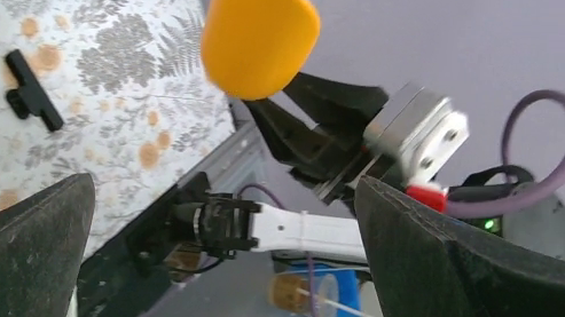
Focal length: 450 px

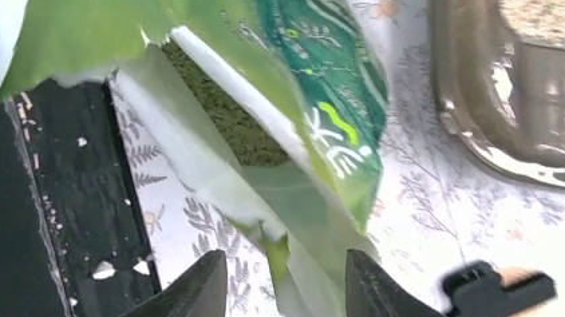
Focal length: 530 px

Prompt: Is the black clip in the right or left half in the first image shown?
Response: left

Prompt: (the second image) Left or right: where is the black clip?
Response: right

